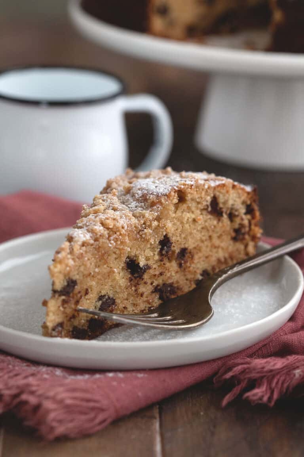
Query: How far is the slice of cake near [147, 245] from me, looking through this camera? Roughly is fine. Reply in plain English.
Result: Depth: 45 centimetres.
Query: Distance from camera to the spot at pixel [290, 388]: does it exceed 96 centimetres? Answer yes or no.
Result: No.
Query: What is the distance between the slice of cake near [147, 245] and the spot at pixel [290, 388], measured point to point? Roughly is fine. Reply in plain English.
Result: Around 10 centimetres.
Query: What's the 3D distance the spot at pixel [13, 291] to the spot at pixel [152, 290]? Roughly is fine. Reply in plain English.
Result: approx 7 centimetres
